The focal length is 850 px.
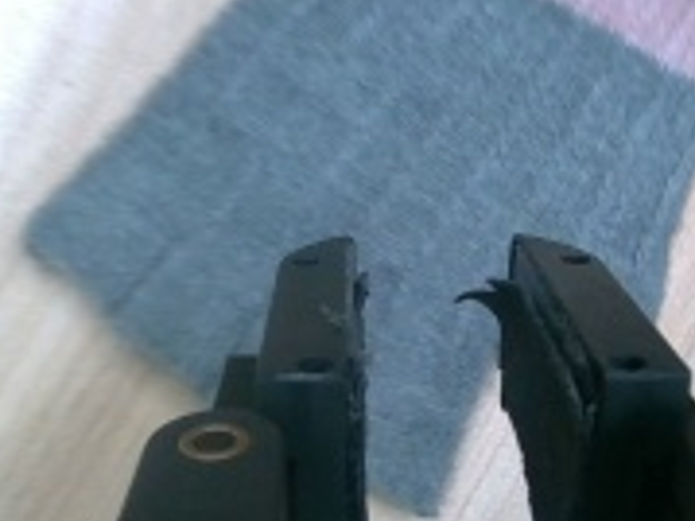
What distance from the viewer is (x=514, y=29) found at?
0.185 m

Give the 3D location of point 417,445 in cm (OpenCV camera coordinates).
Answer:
(1.3, 3.5, 15.9)

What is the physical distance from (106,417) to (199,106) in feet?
0.208

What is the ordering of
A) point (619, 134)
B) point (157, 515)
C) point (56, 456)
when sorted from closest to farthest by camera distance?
point (157, 515) → point (56, 456) → point (619, 134)

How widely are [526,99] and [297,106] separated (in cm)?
4.9

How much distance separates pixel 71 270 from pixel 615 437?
0.114 m

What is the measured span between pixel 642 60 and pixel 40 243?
132 millimetres

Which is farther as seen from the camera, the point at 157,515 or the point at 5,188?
the point at 5,188

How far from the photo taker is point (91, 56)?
0.561 ft

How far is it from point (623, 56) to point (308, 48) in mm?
69

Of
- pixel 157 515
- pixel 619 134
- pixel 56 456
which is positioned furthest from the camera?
pixel 619 134

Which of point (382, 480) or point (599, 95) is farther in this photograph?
point (599, 95)

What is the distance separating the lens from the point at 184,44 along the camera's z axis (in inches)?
6.86

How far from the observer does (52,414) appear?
15.7 centimetres

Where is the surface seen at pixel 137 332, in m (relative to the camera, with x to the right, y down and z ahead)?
(-0.040, 0.014, 0.161)

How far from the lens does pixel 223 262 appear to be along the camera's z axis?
0.545 feet

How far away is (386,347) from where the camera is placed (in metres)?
0.164

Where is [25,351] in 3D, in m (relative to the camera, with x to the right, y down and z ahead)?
(-0.060, 0.017, 0.159)

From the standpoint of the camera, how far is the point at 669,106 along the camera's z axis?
18.6cm

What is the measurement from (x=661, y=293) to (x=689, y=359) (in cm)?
1.5

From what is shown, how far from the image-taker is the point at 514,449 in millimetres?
167

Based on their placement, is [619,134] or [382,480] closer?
[382,480]

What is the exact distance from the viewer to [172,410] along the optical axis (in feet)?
0.525
